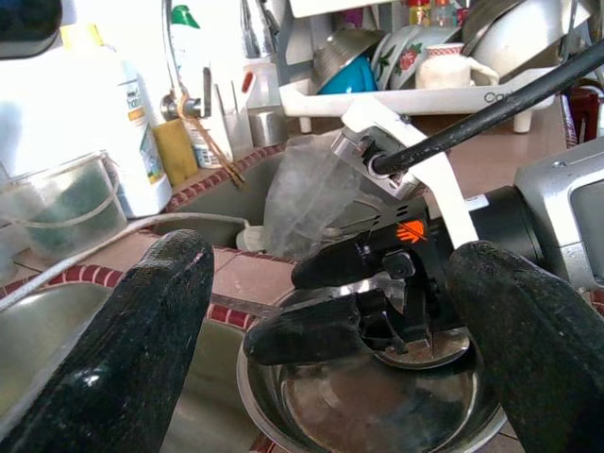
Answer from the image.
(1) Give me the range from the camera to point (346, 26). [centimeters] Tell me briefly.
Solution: Around 88.2 cm.
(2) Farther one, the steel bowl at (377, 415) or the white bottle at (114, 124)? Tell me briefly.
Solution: The white bottle, by depth.
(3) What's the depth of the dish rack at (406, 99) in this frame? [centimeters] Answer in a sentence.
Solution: The camera is 64.0 cm from the dish rack at (406, 99).
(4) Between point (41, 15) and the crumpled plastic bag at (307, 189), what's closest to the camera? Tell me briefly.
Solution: Point (41, 15), I think.
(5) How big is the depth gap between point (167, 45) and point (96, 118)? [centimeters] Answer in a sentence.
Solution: It's 12.8 cm farther away.
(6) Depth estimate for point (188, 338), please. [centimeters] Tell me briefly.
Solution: Around 8.2 cm.
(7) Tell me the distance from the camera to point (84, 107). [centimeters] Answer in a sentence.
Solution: I'd estimate 43.5 cm.
